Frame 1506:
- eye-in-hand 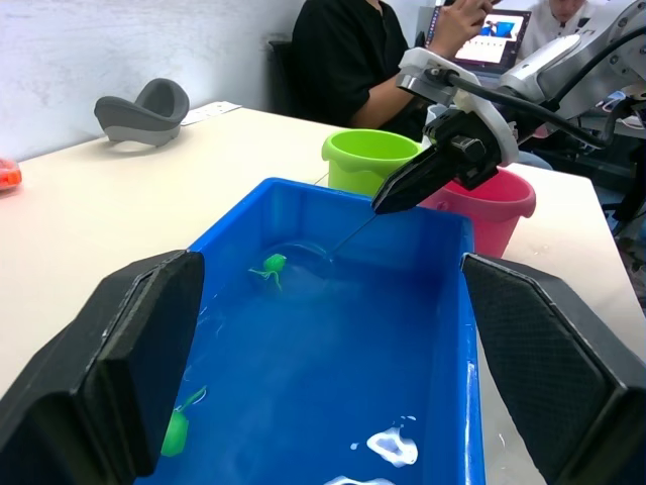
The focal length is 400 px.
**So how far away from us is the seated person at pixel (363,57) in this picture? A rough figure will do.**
97 cm

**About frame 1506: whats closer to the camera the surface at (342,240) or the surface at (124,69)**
the surface at (342,240)

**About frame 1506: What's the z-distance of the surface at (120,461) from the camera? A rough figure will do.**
6 cm

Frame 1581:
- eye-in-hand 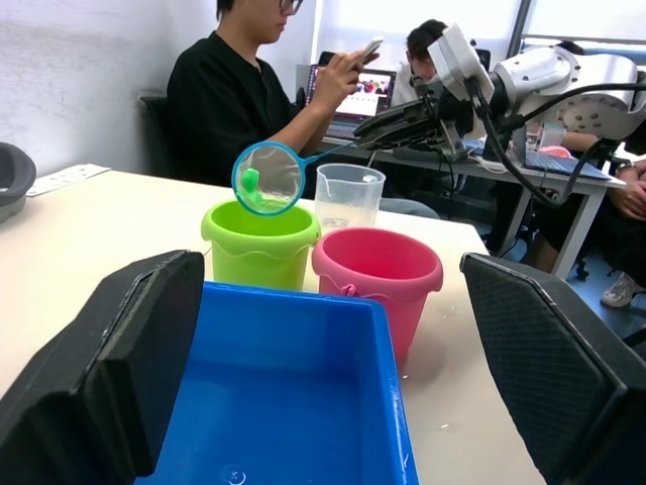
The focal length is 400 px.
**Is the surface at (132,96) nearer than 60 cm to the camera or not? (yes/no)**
no

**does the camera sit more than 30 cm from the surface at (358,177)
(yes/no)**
yes

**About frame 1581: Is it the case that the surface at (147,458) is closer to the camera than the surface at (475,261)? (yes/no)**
yes

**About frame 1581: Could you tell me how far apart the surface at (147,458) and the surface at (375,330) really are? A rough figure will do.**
20 cm

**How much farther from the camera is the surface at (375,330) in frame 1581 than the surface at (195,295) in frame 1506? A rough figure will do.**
16 cm

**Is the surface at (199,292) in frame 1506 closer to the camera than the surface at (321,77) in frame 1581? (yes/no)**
yes

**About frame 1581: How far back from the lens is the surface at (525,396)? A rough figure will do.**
7 cm

